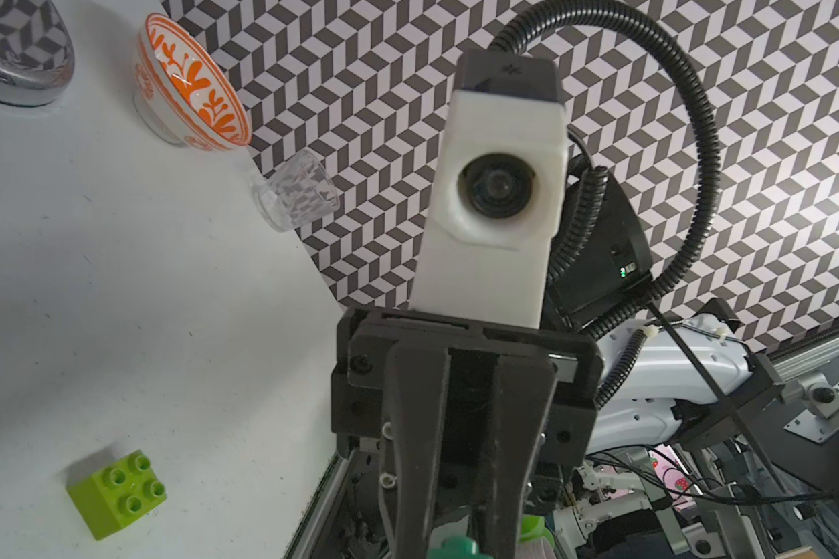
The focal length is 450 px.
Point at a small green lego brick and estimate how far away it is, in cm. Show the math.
Position in the image: (120, 492)
Edge pixels: (105, 468), (133, 521)
Apparent size = sqrt((133 - 105)^2 + (521 - 468)^2) = 60 px
Physical size ≈ 3.1 cm
Depth = focal length * physical size / apparent size = 450 * 3.1 / 60 = 23.2 cm
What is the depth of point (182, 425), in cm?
32.1
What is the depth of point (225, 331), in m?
0.41
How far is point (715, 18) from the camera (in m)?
0.54
